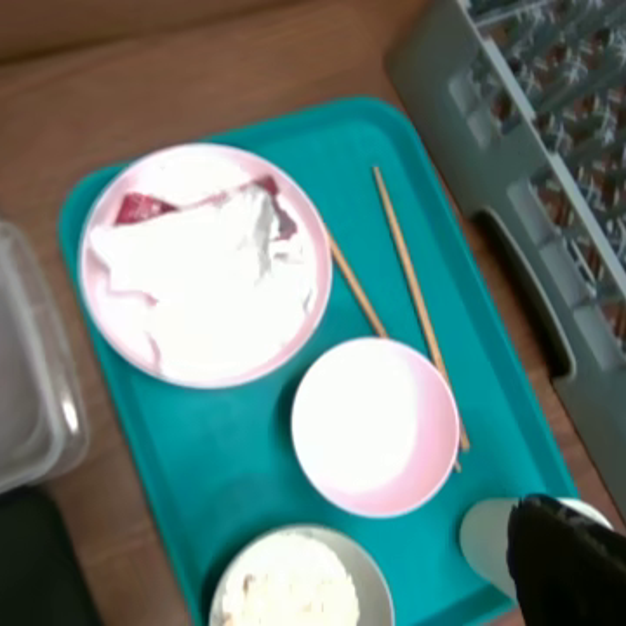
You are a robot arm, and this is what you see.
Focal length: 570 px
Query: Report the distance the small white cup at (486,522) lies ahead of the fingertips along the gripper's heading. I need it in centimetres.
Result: 22.3 centimetres.
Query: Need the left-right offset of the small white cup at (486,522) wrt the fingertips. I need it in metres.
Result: Right by 0.174 metres.
